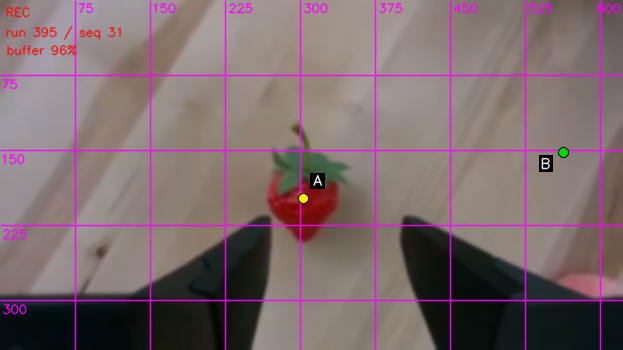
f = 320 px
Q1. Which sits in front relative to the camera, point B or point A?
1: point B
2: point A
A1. 2

